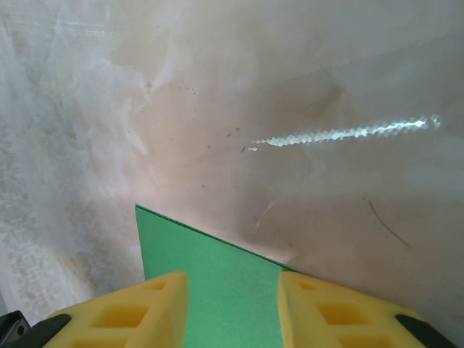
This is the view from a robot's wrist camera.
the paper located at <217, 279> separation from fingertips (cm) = 2
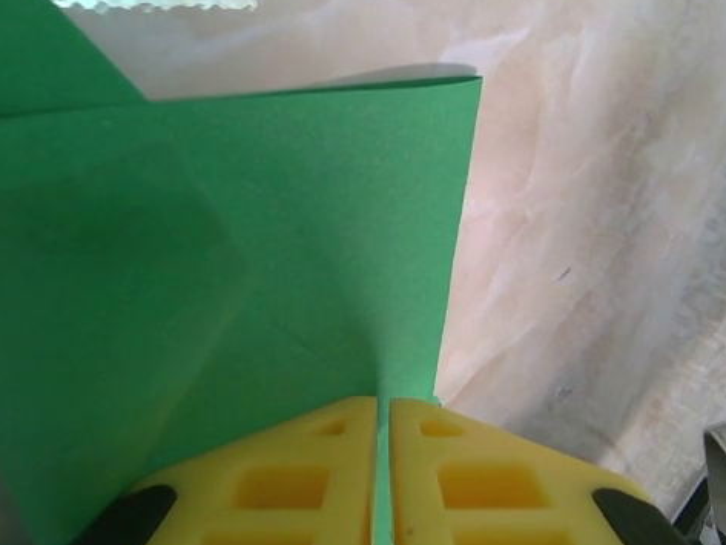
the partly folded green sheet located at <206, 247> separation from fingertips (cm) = 5
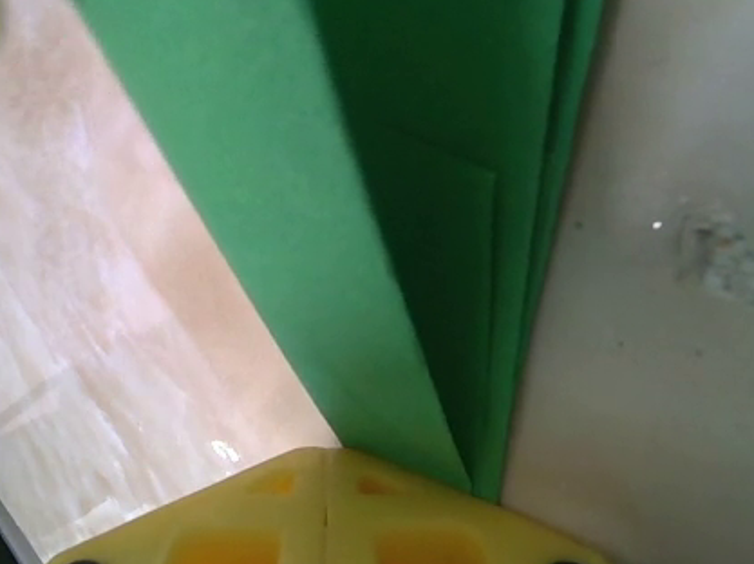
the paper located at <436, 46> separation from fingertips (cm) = 6
